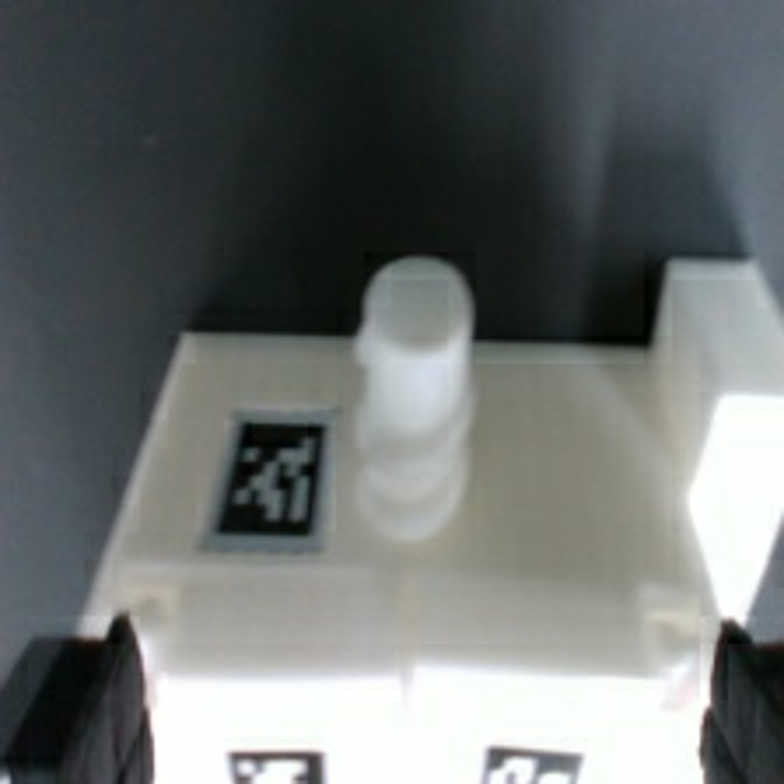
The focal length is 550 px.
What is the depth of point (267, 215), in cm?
13.3
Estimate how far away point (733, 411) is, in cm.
11.1
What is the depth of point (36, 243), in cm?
13.7
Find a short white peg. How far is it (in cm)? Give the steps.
Pixel: (414, 351)
Edges: (360, 399), (469, 402)
Size in the image = sqrt((469 - 360)**2 + (402 - 399)**2) = 109 px
Real size ~ 2.1 cm
Depth = focal length * real size / size in the image = 550 * 2.1 / 109 = 10.6 cm
